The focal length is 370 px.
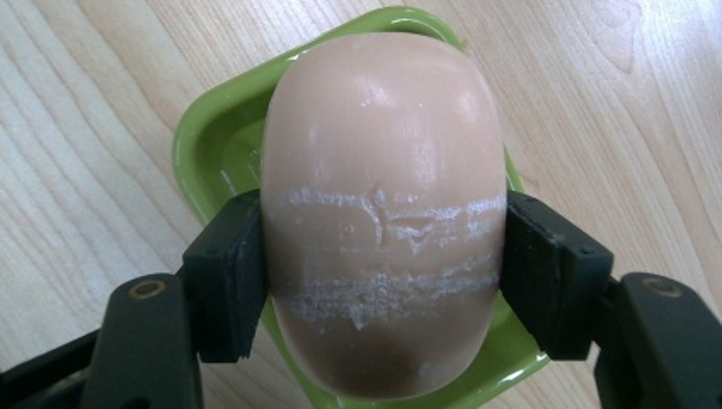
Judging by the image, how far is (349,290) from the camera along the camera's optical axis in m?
0.077

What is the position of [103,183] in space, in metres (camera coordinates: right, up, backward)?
(-0.093, 0.008, -0.132)

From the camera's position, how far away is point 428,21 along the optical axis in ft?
0.338

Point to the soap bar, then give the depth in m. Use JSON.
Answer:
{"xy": [383, 212], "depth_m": 0.072}

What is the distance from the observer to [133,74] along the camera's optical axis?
13.1 cm

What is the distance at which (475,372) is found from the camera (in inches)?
5.42

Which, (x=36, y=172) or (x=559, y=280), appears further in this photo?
(x=36, y=172)

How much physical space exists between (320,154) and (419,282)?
33 mm

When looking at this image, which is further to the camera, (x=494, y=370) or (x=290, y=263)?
(x=494, y=370)

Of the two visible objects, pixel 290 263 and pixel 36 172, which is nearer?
pixel 290 263

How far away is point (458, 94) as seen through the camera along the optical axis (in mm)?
75

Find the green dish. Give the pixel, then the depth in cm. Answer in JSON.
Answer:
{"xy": [205, 144], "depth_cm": 10.7}

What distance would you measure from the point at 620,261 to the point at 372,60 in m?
0.165

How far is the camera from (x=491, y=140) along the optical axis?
0.079 metres

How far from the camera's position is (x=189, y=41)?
0.133 metres

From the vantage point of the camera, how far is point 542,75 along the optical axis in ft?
0.516

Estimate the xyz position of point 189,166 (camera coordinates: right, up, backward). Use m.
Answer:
(-0.047, 0.010, -0.101)

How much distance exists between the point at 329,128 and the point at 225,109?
0.045 metres
